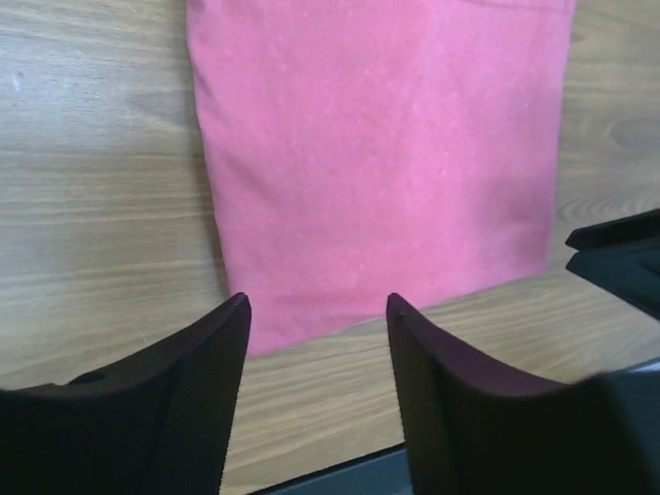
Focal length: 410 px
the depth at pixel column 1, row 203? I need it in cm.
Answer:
17.5
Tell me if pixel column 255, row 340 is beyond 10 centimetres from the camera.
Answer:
Yes.
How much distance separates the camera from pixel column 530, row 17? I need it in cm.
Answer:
27.6
